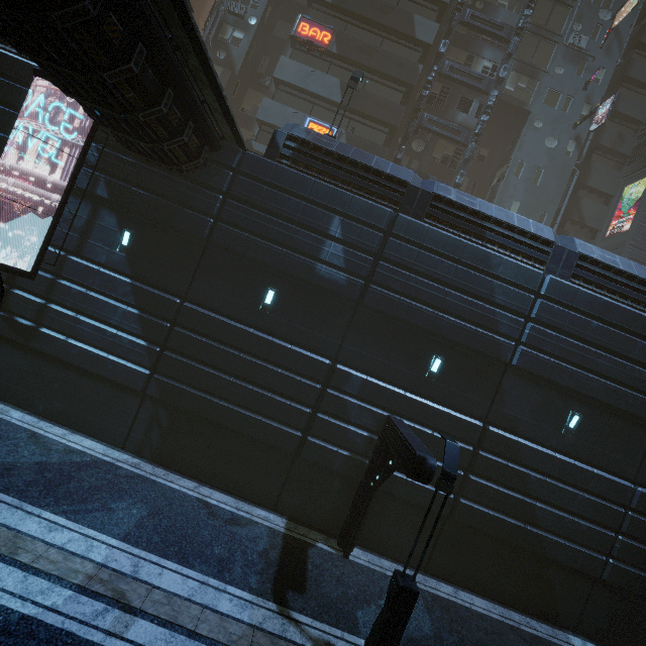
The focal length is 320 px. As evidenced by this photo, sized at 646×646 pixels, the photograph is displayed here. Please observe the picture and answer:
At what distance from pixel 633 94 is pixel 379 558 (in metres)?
39.2

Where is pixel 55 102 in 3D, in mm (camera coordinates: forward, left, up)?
(11750, 9749, 8023)

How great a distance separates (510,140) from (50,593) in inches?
1420

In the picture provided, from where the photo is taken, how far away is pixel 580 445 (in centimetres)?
1201

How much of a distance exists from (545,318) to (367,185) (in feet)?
26.9

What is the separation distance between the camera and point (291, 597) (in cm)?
863

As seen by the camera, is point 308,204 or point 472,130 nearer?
point 308,204

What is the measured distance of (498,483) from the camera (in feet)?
39.3

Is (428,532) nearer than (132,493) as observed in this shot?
No

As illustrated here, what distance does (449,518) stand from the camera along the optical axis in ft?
39.2

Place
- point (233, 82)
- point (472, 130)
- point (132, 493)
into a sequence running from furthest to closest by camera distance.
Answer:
point (472, 130) > point (233, 82) > point (132, 493)

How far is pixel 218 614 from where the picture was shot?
738 cm

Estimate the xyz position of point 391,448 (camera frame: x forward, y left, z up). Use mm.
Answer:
(10078, -2126, -3921)

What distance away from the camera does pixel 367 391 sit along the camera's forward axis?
11750 mm

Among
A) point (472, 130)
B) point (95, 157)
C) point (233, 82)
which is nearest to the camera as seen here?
point (95, 157)

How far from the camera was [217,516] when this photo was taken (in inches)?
414

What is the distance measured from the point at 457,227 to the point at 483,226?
43.0 inches

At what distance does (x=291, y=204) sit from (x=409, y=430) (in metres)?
8.84

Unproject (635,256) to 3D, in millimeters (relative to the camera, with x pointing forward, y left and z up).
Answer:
(23078, -22321, 4724)

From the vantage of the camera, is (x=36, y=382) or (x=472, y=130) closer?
(x=36, y=382)

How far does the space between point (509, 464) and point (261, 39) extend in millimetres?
31490

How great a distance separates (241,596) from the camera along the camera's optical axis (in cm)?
808

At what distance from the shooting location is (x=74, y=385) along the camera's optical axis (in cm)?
1188
